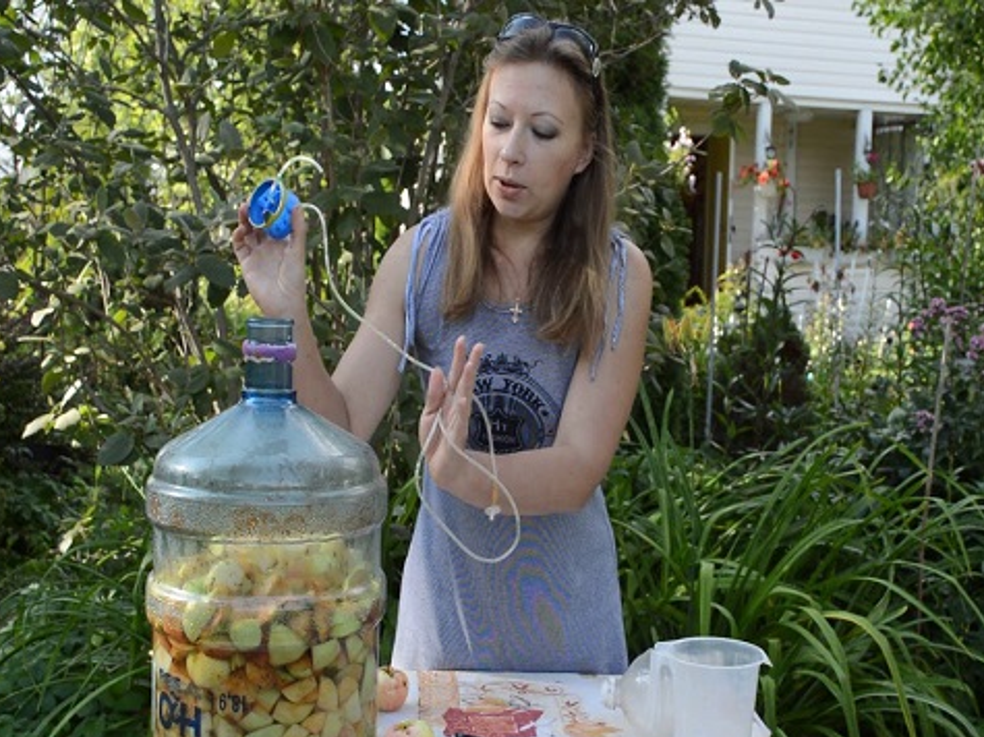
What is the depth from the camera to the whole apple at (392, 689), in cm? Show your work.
Opposite edges: (390, 667), (390, 712)
True size parallel to the image plane: about 6.3 cm
Apparent size = 712 - 667 = 45 px
Focal length: about 1350 px
Depth = focal length * true size / apparent size = 1350 * 6.3 / 45 = 189.0 cm
